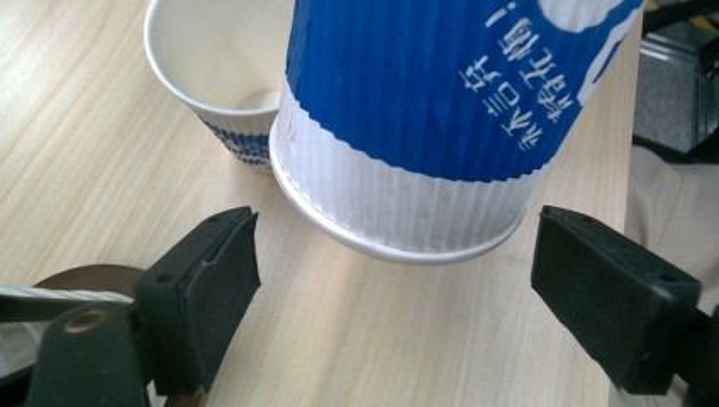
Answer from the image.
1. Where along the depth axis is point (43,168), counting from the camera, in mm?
Approximately 214mm
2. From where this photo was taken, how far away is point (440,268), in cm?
Approximately 21.7cm
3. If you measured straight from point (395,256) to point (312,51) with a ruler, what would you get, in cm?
Approximately 5.3cm
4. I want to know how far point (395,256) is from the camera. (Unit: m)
Approximately 0.095m
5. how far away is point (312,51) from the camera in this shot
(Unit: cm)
Approximately 7.4cm
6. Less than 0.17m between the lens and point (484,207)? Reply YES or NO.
YES
